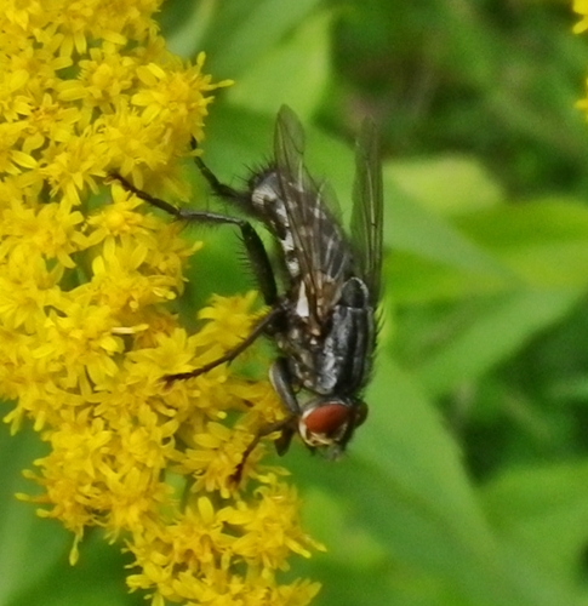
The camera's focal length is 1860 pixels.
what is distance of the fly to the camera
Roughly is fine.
3 inches.
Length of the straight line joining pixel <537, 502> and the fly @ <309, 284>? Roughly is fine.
1 inch.
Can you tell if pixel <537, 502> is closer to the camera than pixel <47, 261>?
No.
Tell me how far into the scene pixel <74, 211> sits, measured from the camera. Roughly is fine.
3 inches.
